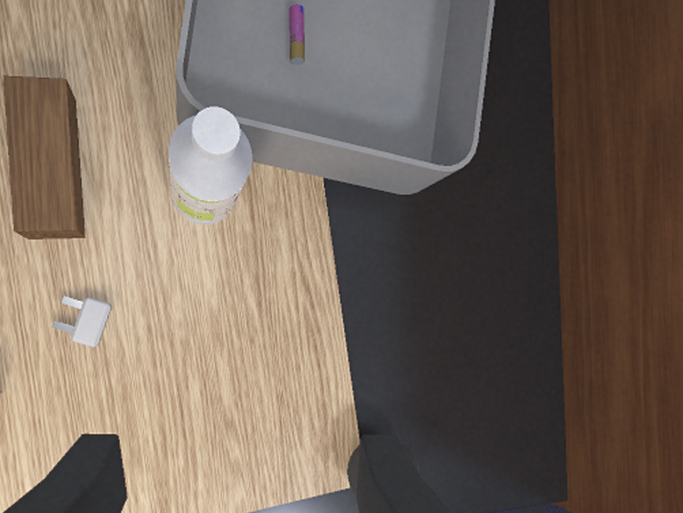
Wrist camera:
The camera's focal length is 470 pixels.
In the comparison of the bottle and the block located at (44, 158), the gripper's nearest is the bottle.
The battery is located 440 mm from the end effector's fingertips.
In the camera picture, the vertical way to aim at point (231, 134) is up.
